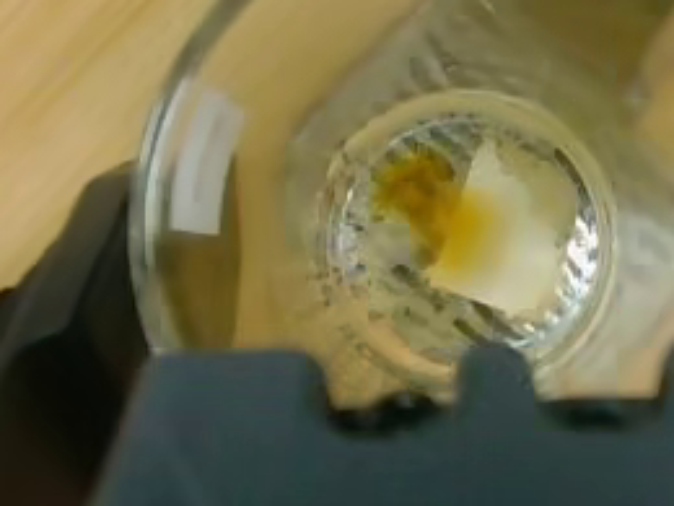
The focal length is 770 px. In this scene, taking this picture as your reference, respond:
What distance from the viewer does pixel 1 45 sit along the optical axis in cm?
19.7

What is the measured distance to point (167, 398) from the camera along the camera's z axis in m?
0.059

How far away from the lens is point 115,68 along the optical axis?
19.6 cm

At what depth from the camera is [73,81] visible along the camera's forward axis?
197 millimetres

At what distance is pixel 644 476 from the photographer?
0.047 meters
